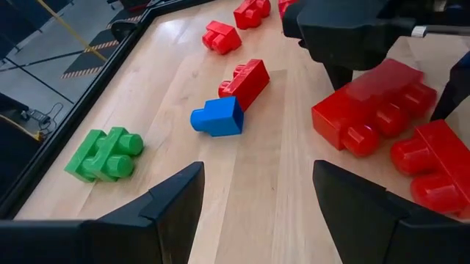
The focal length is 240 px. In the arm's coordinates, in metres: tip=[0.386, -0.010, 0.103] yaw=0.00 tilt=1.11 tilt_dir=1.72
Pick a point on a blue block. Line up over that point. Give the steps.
Blue block: at (219, 116)
Where the gripper would land: (291, 247)
Gap right in the picture: about -0.053 m
Gap up in the picture: about 0.128 m
Picture right, in the arm's axes = (cos(yaw), sin(yaw)) = (cos(0.00), sin(0.00)) = (1.000, 0.000)
Picture up, in the arm's axes = (-sin(yaw), cos(yaw)) = (0.000, 1.000)
Move = gap right * picture right + gap up * picture up = -0.053 * (1.000, 0.000) + 0.128 * (0.000, 1.000) = (-0.053, 0.128) m
Target = tip + move = (0.386, -0.010) + (-0.053, 0.128) = (0.333, 0.118) m
Distance to move = sqrt((-0.053)^2 + 0.128^2) = 0.139 m
Lined up to begin with (within 0.02 m)? 0.139 >= 0.02, so no
